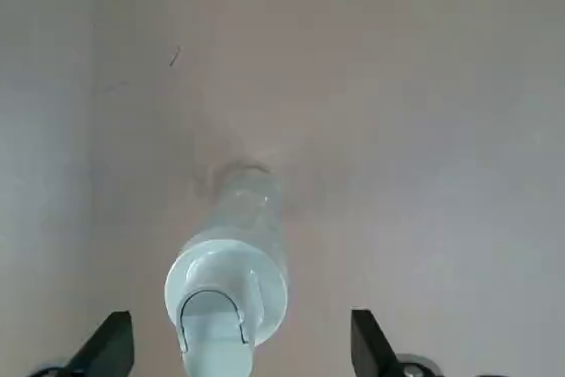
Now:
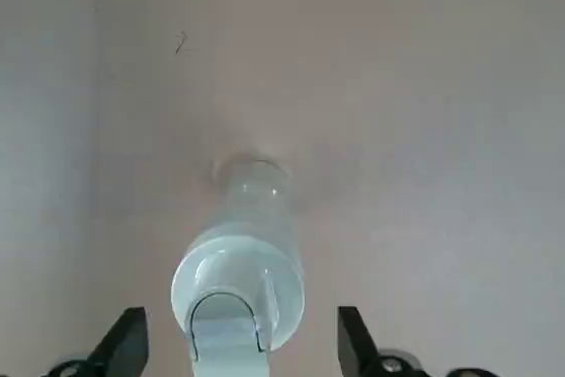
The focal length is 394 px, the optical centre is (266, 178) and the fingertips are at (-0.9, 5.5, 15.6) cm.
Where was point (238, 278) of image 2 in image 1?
[224, 277]
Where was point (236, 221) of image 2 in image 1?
[225, 225]
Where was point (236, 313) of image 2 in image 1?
[221, 309]
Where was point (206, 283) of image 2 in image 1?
[194, 281]
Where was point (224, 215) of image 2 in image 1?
[215, 220]
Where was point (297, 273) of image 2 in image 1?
[279, 272]
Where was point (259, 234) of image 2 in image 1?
[246, 237]
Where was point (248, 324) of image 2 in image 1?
[232, 318]
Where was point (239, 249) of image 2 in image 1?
[226, 251]
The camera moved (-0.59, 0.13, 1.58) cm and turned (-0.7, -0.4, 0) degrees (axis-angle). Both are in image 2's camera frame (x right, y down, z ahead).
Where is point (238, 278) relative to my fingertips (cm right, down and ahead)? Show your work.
In image 1: (224, 277)
Lens distortion: small
Without the rotation = (224, 277) rotated by (0.7, 0.4, 0) degrees = (227, 272)
Shift in x = 227 - 238 = -11 px
Pixels from centre = 227 - 266 = -39 px
Depth = (focal length * move right - pixels from centre * move ahead) / shift = (394 * (-0.59) - (-39) * 1.58) / (-11) = (-232.46 - (-61.62)) / (-11) = -170.84 / (-11) = 15.5 cm
Right of the camera = (x - centre x) * depth / focal length = (238 - 266) * 15.5 / 394 = -1.1 cm
Down from the camera = (y - centre y) * depth / focal length = (278 - 178) * 15.5 / 394 = 3.9 cm
From the fingertips = (right, down, depth) - fingertips = (-1.1, 3.9, 15.5) - (-0.9, 5.5, 15.6) = (-0.2, -1.6, -0.1) cm
Between the fingers? maybe
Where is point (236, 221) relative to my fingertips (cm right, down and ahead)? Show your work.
In image 1: (225, 225)
Lens distortion: small
Without the rotation = (225, 225) rotated by (0.7, 0.4, 0) degrees = (228, 220)
Shift in x = 228 - 236 = -8 px, too small to triangulate
Depth by eye ~ 19.4 cm
Right of the camera = (x - centre x) * depth / focal length = (236 - 266) * 19.4 / 394 = -1.5 cm
Down from the camera = (y - centre y) * depth / focal length = (221 - 178) * 19.4 / 394 = 2.1 cm
From the fingertips = (right, down, depth) - fingertips = (-1.5, 2.1, 19.4) - (-0.9, 5.5, 15.6) = (-0.6, -3.4, 3.8) cm
Between the fingers? no
